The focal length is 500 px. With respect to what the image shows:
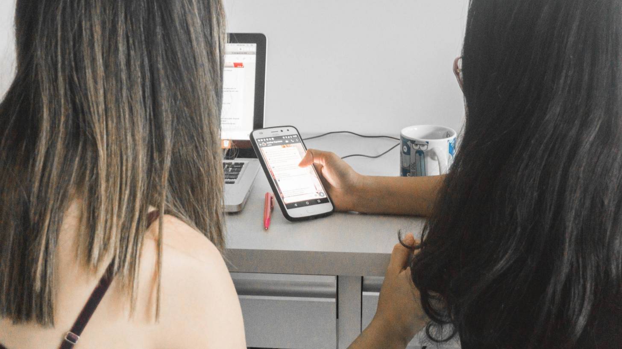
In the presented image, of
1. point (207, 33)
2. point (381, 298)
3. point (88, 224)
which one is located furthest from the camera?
point (381, 298)

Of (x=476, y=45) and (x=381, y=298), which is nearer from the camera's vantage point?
(x=476, y=45)

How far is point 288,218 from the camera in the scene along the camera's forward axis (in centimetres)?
82

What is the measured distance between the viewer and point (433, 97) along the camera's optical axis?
1.28 m

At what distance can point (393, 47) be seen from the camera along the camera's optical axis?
1245 millimetres

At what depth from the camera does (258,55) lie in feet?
3.52

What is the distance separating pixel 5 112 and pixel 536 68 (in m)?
0.51

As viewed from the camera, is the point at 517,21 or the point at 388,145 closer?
the point at 517,21

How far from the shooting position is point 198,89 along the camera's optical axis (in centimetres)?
53

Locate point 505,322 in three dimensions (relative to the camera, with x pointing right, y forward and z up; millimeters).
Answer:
(205, 527, -156)

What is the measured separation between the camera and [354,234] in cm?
78

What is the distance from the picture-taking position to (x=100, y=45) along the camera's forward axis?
1.50 feet

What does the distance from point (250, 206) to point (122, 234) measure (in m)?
0.44

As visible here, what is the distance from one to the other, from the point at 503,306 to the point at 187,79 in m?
0.40

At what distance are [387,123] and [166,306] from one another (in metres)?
0.93

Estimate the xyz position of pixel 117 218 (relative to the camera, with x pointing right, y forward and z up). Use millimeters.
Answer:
(-179, 462, -40)

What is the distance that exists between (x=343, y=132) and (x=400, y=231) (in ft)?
2.02

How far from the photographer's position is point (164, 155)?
0.50 metres

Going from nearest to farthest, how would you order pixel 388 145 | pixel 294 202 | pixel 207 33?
pixel 207 33 < pixel 294 202 < pixel 388 145

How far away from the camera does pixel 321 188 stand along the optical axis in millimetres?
881

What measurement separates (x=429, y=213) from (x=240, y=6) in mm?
741

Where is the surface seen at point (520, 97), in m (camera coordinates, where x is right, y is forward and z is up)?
(0.20, 0.49, 0.07)

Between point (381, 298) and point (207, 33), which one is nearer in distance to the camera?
point (207, 33)
